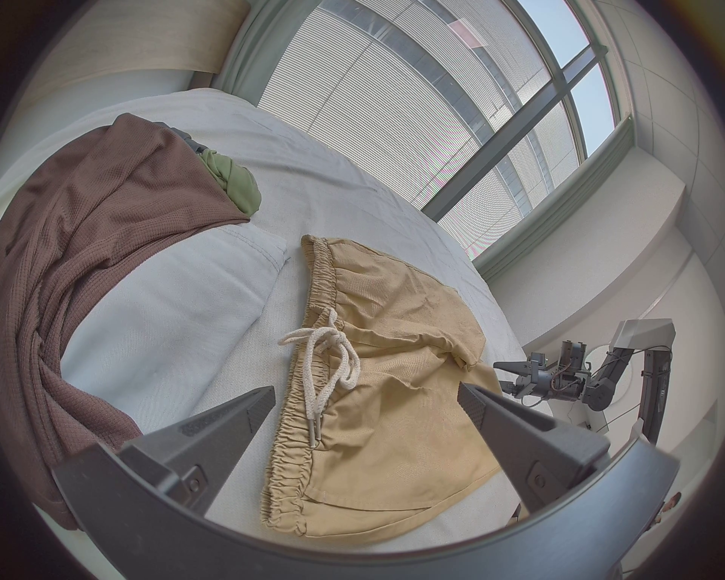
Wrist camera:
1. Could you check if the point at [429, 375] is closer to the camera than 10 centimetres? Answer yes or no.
no
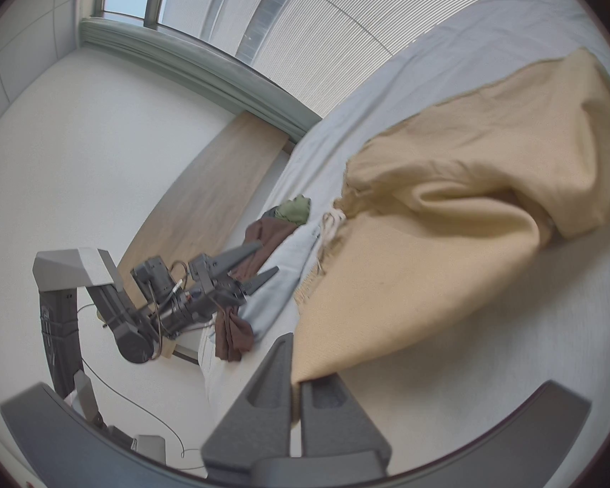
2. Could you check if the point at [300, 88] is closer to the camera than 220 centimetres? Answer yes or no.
yes
